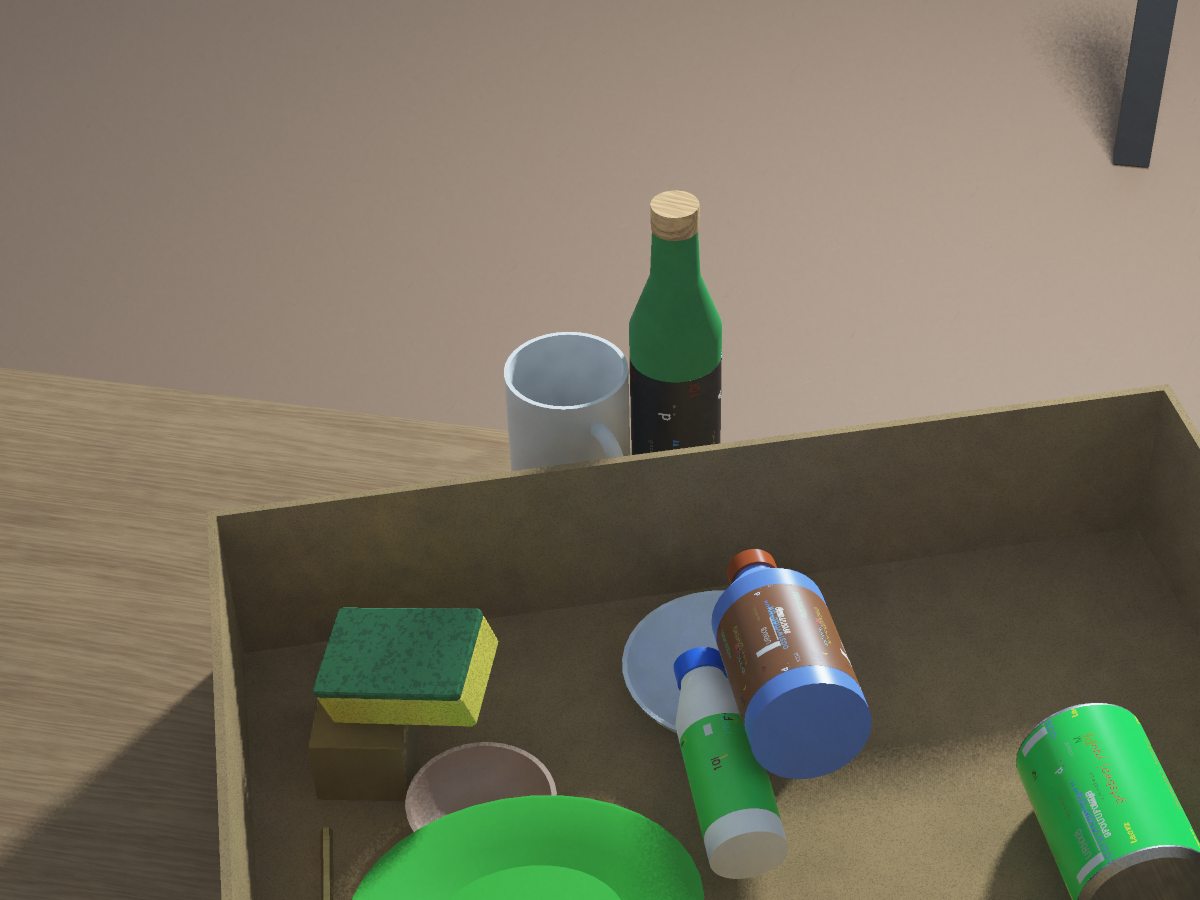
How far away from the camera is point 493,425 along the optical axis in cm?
275.4

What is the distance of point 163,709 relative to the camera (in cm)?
126.3

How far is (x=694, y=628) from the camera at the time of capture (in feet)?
4.209

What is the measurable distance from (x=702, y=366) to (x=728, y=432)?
4.681ft

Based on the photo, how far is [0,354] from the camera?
290.3 cm

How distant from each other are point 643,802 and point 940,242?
198.5 centimetres

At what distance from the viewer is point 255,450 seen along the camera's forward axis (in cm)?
144.8

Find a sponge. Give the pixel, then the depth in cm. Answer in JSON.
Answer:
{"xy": [406, 666], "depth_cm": 115.1}

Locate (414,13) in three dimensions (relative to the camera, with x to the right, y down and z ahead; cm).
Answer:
(-32.8, -77.2, 362.4)

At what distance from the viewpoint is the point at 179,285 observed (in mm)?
3018

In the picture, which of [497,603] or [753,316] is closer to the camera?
[497,603]

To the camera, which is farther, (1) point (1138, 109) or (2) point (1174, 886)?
(1) point (1138, 109)

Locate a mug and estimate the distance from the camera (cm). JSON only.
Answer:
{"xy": [566, 383], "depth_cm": 138.2}

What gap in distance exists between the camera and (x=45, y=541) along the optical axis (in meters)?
1.382

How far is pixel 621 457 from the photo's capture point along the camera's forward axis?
1.247 m

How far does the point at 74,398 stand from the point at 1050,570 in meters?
0.706

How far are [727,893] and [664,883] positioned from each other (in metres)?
0.067

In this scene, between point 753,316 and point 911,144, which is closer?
point 753,316

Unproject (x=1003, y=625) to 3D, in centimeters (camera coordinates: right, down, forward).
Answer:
(25.5, 11.1, 129.3)
